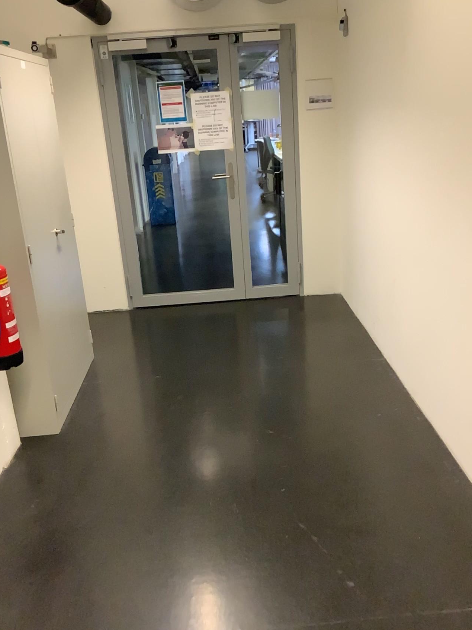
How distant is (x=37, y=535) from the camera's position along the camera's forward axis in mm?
2385

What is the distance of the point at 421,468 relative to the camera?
2.60 m

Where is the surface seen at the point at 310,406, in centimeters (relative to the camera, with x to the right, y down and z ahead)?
(40, 50, 323)

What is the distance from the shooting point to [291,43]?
4.36 meters

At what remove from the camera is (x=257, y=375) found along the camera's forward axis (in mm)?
3638

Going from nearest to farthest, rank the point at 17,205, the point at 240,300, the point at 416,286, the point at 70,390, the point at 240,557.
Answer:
the point at 240,557, the point at 17,205, the point at 416,286, the point at 70,390, the point at 240,300

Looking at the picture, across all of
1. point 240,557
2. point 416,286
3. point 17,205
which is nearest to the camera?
point 240,557

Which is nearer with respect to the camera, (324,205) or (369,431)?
(369,431)

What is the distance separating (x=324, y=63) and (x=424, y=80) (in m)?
1.87

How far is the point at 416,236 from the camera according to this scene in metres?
2.92

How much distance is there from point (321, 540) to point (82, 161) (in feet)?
11.5

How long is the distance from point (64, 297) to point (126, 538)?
4.94 ft

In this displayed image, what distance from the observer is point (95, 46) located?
433 centimetres

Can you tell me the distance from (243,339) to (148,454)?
147 centimetres

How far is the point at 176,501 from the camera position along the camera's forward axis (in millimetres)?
2529

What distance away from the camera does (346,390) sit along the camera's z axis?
336 centimetres

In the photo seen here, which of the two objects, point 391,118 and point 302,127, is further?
point 302,127

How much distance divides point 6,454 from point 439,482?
1.95m

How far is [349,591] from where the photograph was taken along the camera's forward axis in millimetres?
2015

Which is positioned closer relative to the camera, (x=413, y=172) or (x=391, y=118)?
(x=413, y=172)

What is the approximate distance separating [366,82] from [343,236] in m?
1.44

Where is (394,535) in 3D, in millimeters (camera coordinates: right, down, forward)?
(592, 822, 2240)

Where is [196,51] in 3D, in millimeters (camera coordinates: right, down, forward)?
(-303, -1997, 4445)
